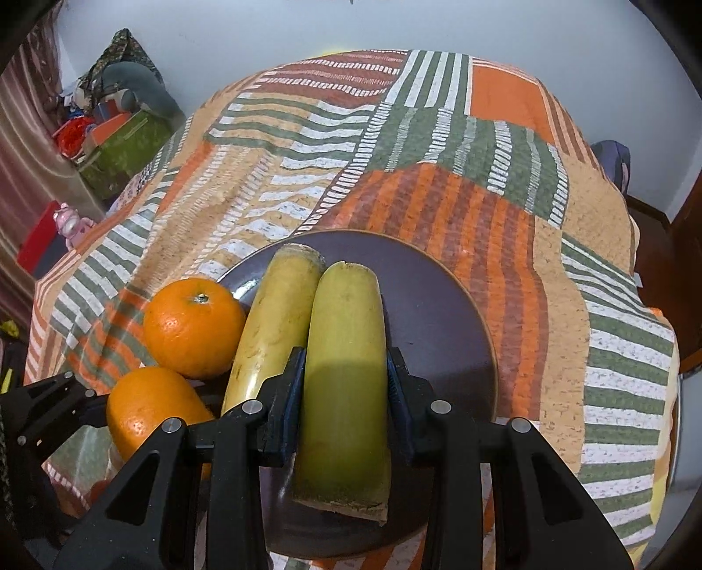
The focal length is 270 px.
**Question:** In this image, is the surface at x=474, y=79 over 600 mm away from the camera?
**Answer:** no

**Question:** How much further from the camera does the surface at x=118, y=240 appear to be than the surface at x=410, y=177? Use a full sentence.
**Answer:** Subtracting the depth of the surface at x=410, y=177 from that of the surface at x=118, y=240 gives 68 mm.

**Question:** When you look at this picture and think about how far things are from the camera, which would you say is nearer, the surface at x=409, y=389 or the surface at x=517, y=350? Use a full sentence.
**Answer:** Of the surface at x=409, y=389 and the surface at x=517, y=350, the one in front from the camera's view is the surface at x=409, y=389.

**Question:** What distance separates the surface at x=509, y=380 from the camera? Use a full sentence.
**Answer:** Judging by eye, the surface at x=509, y=380 is 119 mm from the camera.

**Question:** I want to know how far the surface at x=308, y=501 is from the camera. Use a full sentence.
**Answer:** The surface at x=308, y=501 has a depth from the camera of 70 mm.

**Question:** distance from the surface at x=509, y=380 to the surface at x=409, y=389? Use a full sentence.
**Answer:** From the surface at x=509, y=380 to the surface at x=409, y=389 it is 75 mm.

